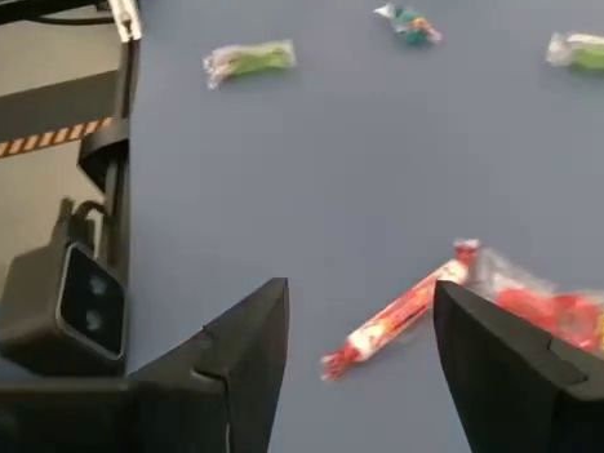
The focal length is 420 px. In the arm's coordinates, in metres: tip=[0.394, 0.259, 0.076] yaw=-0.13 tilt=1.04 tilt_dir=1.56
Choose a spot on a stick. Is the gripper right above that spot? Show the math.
Stick: at (395, 312)
Spot straight below the gripper: (390, 387)
Gap right in the image ≈ 0.005 m
Gap up in the image ≈ 0.028 m
Image right, in the arm's axes = (cos(yaw), sin(yaw)) = (cos(-0.13), sin(-0.13)) = (0.992, -0.130)
Image up, in the arm's axes = (-sin(yaw), cos(yaw)) = (0.130, 0.992)
Move = gap right × image right + gap up × image up = 0.005 × (0.992, -0.130) + 0.028 × (0.130, 0.992) = (0.009, 0.027) m
New position = tip + move = (0.394, 0.259) + (0.009, 0.027) = (0.403, 0.286) m
Distance to move = √(0.009² + 0.027²) = 0.028 m
Lined up (within 0.02 m)? 0.028 ≥ 0.02, so no
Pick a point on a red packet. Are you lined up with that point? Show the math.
Red packet: at (569, 316)
Spot straight below the gripper: (390, 387)
Gap right in the image ≈ 0.078 m
Gap up in the image ≈ 0.024 m
Image right, in the arm's axes = (cos(yaw), sin(yaw)) = (cos(-0.13), sin(-0.13)) = (0.992, -0.130)
Image up, in the arm's axes = (-sin(yaw), cos(yaw)) = (0.130, 0.992)
Move = gap right × image right + gap up × image up = 0.078 × (0.992, -0.130) + 0.024 × (0.130, 0.992) = (0.080, 0.014) m
New position = tip + move = (0.394, 0.259) + (0.080, 0.014) = (0.474, 0.273) m
Distance to move = √(0.080² + 0.014²) = 0.081 m
Lined up (within 0.02 m)? 0.081 ≥ 0.02, so no
